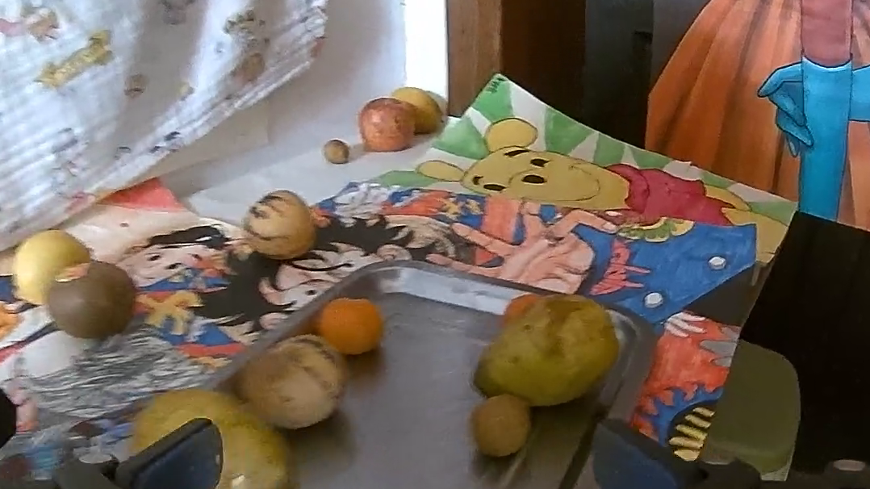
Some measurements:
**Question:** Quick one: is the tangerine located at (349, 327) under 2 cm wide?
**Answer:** no

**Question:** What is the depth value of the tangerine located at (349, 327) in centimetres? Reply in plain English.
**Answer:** By my estimate, the tangerine located at (349, 327) is 33.6 cm from the camera.

